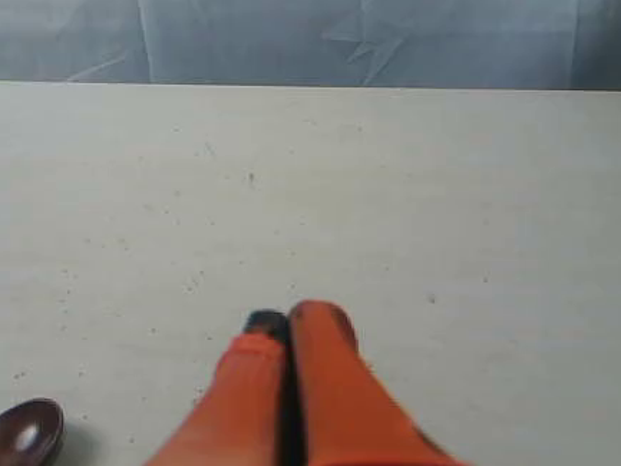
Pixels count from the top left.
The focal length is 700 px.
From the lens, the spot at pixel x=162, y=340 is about 39.3 cm away.
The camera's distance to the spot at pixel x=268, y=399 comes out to 9.0 cm.
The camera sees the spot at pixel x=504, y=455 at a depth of 33.7 cm.
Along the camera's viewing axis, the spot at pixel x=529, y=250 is 46.5 cm out.
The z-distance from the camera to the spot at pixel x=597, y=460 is 33.6 cm.
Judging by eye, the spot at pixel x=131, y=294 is 42.5 cm from the camera.
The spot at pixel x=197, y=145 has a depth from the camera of 58.2 cm.
